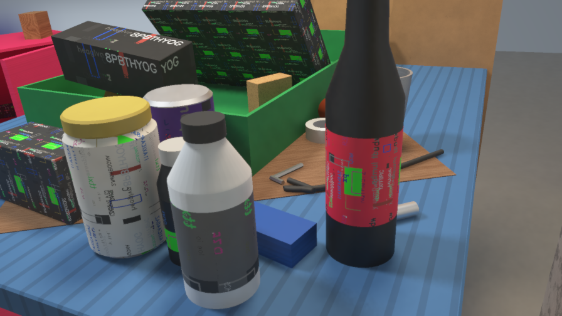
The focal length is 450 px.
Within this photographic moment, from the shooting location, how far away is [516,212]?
5.724 ft

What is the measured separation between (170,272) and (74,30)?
1.539ft

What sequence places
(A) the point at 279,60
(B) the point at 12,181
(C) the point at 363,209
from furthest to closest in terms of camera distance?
(A) the point at 279,60 → (B) the point at 12,181 → (C) the point at 363,209

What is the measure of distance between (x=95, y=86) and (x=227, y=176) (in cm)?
46.1

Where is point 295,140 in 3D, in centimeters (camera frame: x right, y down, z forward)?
(2.1, -2.4, 62.7)

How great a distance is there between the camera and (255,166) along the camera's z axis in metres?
0.534

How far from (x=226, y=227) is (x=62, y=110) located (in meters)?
0.448

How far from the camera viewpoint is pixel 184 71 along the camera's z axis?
0.632 metres

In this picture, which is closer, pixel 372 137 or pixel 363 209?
pixel 372 137

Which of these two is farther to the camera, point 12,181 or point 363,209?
point 12,181

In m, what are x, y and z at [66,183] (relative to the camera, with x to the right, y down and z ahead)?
(-0.209, 0.025, 0.436)

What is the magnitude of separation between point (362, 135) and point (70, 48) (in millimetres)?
512

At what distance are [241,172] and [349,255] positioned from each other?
0.125m

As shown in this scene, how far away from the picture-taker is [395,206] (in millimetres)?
361

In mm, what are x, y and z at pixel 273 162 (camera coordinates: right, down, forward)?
(-10, 6, 564)

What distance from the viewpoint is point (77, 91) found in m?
0.759

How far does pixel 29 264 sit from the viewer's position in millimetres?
394

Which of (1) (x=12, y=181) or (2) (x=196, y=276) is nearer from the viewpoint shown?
(2) (x=196, y=276)

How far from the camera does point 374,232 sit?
0.357 metres

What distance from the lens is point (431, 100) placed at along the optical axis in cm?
77.2

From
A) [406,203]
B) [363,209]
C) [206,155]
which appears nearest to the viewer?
[206,155]

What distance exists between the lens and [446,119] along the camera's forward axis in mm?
681
